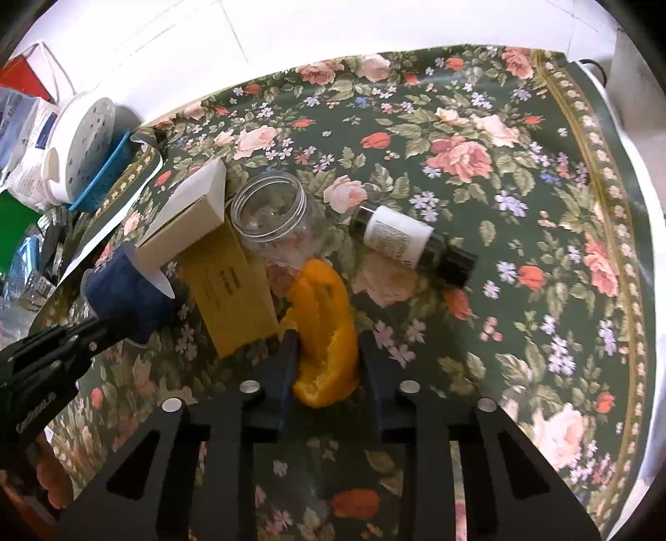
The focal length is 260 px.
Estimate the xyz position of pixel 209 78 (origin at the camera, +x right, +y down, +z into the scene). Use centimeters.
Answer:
(-16.3, -26.6, 23.9)

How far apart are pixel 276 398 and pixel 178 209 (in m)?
0.094

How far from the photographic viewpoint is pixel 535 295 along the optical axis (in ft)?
0.399

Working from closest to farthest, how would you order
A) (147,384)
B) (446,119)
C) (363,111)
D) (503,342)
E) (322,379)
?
(322,379) → (503,342) → (147,384) → (446,119) → (363,111)

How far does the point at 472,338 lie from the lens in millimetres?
123

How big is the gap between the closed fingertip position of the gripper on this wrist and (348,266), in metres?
0.050

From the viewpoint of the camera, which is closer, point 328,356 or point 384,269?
point 328,356

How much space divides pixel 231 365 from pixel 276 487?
0.084 metres

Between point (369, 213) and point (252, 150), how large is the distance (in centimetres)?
15.7

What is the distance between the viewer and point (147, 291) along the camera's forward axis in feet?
0.408

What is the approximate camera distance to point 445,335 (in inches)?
5.02

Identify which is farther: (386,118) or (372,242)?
(386,118)

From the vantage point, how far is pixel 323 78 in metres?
0.236

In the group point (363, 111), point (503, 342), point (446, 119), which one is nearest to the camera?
point (503, 342)

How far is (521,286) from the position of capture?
12.6 cm

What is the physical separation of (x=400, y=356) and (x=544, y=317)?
0.326ft

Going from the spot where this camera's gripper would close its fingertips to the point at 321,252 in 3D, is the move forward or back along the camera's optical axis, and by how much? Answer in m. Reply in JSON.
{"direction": "forward", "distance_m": 0.033}

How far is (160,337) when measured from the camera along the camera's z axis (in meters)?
0.162

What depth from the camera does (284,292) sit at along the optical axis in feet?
0.515

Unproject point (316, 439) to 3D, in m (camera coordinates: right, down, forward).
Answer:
(-0.006, 0.091, 0.118)

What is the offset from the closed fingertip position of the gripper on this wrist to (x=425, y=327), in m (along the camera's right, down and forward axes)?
(0.053, -0.007, 0.002)

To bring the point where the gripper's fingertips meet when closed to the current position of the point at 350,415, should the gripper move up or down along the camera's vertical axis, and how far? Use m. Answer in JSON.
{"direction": "down", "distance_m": 0.039}

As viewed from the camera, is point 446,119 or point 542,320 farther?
point 446,119

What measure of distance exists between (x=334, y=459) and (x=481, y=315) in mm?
116

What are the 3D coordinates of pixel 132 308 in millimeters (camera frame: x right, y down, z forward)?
(-118, 21, 117)

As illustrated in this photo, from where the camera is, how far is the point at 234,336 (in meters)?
0.125

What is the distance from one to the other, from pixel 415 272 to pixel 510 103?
0.246 m
